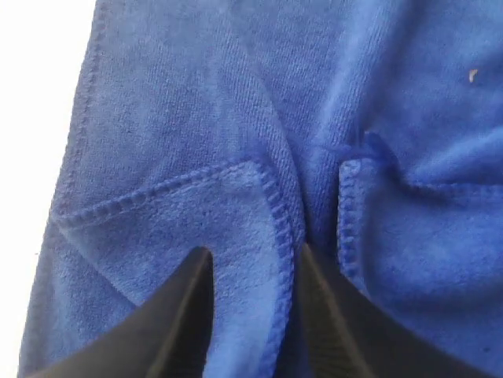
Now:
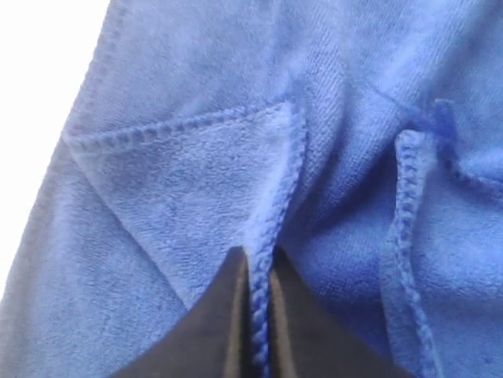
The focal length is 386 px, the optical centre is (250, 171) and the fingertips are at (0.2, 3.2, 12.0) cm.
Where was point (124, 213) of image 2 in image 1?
[113, 276]
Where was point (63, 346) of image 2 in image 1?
out of view
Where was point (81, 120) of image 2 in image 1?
[65, 199]
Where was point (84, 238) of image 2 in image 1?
[84, 303]
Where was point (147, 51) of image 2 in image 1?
[113, 129]
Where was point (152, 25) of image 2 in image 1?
[114, 107]
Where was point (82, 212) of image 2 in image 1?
[78, 280]
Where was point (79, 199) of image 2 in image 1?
[74, 269]
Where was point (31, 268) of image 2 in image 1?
[40, 339]
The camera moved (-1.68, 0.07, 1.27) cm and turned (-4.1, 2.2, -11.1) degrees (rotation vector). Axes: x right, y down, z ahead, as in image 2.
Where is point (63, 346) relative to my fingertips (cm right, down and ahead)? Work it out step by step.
Same point in image 1: out of view, so can't triangulate
Estimated depth ≈ 13.2 cm
Right of the camera = (x − centre x) × depth ÷ focal length = (63 − 250) × 13.2 ÷ 386 = -6.4 cm
Down from the camera = (y − centre y) × depth ÷ focal length = (346 − 171) × 13.2 ÷ 386 = 6.0 cm
From the fingertips = (right, down, depth) − fingertips = (-6.4, 6.0, 13.2) − (0.2, 3.2, 12.0) = (-6.6, 2.8, 1.2) cm
Would the fingertips close on that exact spot? no
